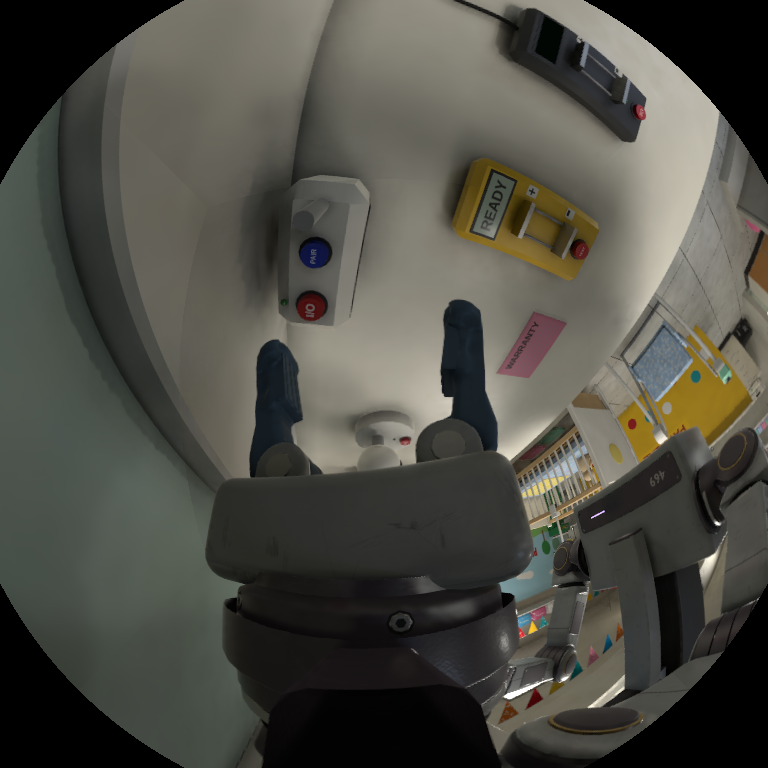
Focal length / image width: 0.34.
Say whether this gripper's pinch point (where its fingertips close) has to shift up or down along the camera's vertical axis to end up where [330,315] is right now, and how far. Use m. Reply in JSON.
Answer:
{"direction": "up", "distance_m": 0.030}

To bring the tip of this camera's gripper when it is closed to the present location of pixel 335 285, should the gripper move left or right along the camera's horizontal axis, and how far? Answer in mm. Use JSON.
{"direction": "left", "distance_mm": 26}

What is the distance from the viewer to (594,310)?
0.314 meters

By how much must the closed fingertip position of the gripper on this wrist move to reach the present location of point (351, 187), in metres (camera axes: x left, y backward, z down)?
(0.012, -0.010, -0.101)

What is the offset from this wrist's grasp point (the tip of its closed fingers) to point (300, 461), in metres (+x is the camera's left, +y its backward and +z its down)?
(0.016, 0.049, 0.045)

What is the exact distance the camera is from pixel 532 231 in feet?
0.688

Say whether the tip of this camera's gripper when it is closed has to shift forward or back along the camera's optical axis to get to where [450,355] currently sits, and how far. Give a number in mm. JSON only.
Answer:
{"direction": "back", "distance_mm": 32}

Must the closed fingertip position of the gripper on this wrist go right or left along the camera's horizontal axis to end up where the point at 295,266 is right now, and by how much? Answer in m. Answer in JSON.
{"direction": "left", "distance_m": 0.052}

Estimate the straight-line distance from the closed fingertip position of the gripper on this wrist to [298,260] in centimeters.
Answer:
8.6

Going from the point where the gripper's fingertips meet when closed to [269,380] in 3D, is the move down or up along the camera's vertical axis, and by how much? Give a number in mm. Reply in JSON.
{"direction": "down", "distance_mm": 21}

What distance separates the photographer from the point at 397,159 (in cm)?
18.4

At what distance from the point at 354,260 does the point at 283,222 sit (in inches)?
2.26

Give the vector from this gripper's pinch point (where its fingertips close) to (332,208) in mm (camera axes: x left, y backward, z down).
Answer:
(23, -12, -85)

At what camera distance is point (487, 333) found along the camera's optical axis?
0.349 meters

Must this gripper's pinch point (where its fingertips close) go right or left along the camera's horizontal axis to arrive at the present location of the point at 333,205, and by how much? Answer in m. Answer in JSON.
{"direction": "left", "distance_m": 0.022}

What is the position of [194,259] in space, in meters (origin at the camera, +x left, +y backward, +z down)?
(0.085, -0.085, -0.056)

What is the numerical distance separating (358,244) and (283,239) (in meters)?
0.052

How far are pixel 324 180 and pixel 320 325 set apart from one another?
0.111 metres

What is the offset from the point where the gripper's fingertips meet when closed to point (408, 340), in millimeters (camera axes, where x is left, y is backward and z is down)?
(-43, -233, -37)

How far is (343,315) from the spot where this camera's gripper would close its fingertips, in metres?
0.090
